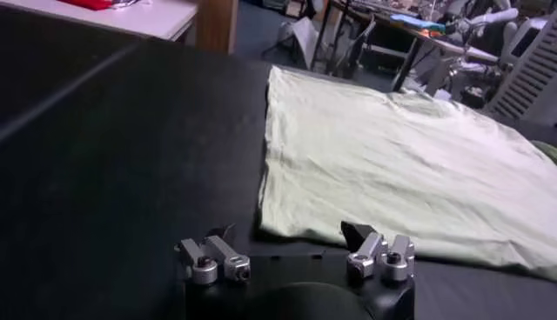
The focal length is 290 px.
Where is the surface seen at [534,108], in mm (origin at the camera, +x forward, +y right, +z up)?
(1216, 1097, 227)

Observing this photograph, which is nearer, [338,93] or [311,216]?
[311,216]

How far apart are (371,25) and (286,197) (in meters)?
2.118

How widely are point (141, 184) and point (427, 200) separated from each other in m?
0.323

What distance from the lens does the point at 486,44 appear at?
2.390 m

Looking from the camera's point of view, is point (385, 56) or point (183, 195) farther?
point (385, 56)

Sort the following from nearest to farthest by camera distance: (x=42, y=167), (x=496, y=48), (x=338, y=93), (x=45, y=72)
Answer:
(x=42, y=167) → (x=45, y=72) → (x=338, y=93) → (x=496, y=48)

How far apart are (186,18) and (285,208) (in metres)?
0.788

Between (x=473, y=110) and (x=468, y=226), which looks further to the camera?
(x=473, y=110)

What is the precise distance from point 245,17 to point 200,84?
4.755 meters

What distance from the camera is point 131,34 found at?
23.03 inches

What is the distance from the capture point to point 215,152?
1.106ft

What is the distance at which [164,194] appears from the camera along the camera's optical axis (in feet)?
0.883

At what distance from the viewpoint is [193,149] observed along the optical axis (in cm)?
33.4

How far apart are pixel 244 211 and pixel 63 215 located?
14.7 centimetres

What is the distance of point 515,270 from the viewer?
0.296 m

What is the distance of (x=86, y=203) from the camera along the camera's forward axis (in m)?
0.242

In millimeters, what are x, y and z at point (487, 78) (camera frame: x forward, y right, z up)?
(1519, 1119, 443)

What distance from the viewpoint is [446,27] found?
2.375 m

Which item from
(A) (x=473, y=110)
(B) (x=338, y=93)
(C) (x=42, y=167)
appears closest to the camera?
(C) (x=42, y=167)

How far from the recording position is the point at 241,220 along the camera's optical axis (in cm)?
26.6

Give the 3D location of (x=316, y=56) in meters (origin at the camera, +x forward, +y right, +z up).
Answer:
(3.292, 0.428, 1.212)

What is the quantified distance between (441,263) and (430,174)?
152 millimetres
